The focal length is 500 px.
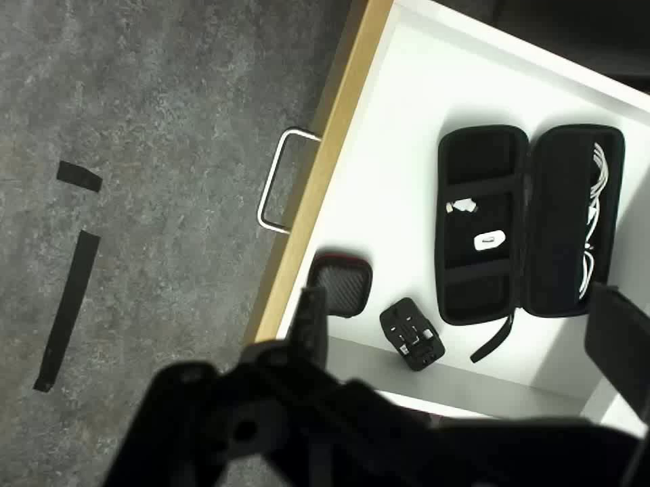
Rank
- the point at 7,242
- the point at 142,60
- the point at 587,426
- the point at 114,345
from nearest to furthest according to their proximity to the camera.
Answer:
the point at 587,426 → the point at 142,60 → the point at 7,242 → the point at 114,345

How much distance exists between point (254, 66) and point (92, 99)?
0.385 m

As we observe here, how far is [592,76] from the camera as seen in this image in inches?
16.95

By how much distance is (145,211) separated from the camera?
130.1 cm

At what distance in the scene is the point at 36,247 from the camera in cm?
131.9

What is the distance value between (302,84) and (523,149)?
32.07 inches

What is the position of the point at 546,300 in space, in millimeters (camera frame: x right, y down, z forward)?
(255, 66, 555)

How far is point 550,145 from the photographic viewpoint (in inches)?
19.70

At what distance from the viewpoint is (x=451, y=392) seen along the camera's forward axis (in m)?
0.559

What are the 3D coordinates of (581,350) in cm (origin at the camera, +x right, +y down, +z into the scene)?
(31.9, 13.3, 59.7)

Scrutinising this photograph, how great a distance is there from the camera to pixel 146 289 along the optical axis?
4.498 ft

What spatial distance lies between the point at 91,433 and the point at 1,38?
3.532 feet

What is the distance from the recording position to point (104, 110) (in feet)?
3.989

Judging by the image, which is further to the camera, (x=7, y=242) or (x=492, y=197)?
(x=7, y=242)

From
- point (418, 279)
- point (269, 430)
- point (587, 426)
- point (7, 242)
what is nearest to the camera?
point (587, 426)

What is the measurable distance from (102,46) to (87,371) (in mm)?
869

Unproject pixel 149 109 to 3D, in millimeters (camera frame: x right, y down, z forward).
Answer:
(-415, -321, 1221)

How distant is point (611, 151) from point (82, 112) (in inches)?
45.02

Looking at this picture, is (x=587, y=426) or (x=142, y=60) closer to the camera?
(x=587, y=426)

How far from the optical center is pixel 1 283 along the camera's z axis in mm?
1346

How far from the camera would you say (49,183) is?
1266 millimetres

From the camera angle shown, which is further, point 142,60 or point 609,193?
point 142,60

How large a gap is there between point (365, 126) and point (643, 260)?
331mm
